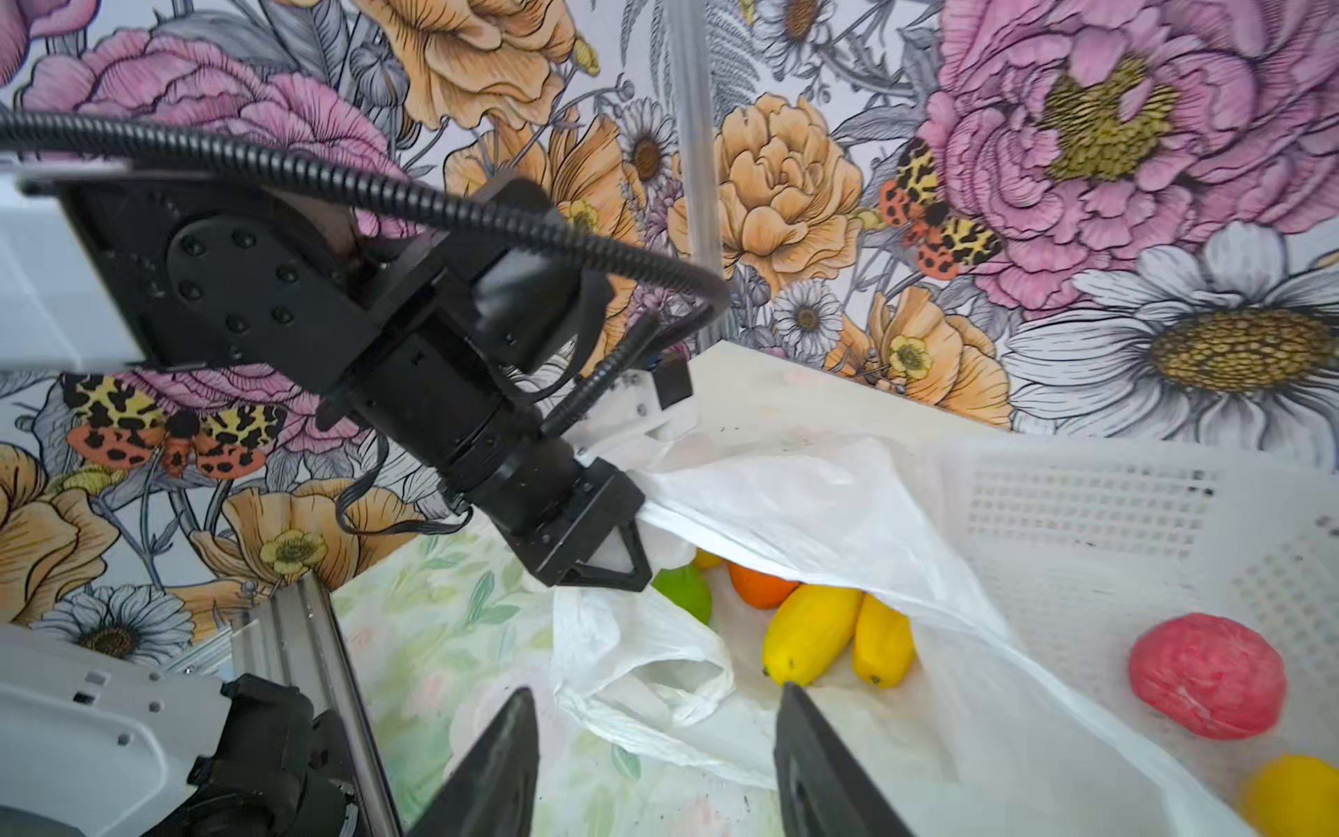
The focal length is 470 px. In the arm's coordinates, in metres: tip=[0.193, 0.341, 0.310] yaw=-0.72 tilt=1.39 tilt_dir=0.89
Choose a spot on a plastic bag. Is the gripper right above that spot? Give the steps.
Plastic bag: at (834, 501)
Spot straight below the gripper: below the image
Gap right in the image ≈ 0.085 m
Gap up in the image ≈ 0.144 m
Image right, in the arm's axes = (cos(yaw), sin(yaw)) = (cos(-0.72), sin(-0.72)) = (0.752, -0.659)
Image up, in the arm's axes = (-sin(yaw), cos(yaw)) = (0.659, 0.752)
Move = gap right × image right + gap up × image up = 0.085 × (0.752, -0.659) + 0.144 × (0.659, 0.752) = (0.159, 0.052) m
New position = tip + move = (0.193, 0.341) + (0.159, 0.052) = (0.352, 0.393) m
Length of the move = √(0.159² + 0.052²) = 0.167 m
Lined up (within 0.02 m)? 0.167 ≥ 0.02, so no
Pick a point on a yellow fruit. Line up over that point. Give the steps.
Yellow fruit: at (807, 633)
Spot straight below the gripper: below the image
Gap right in the image ≈ 0.082 m
Gap up in the image ≈ 0.168 m
Image right, in the arm's axes = (cos(yaw), sin(yaw)) = (cos(-0.72), sin(-0.72)) = (0.752, -0.659)
Image up, in the arm's axes = (-sin(yaw), cos(yaw)) = (0.659, 0.752)
Move = gap right × image right + gap up × image up = 0.082 × (0.752, -0.659) + 0.168 × (0.659, 0.752) = (0.172, 0.072) m
New position = tip + move = (0.193, 0.341) + (0.172, 0.072) = (0.365, 0.413) m
Length of the move = √(0.172² + 0.072²) = 0.186 m
Lined up before moving (within 0.02 m)? 0.186 ≥ 0.02, so no
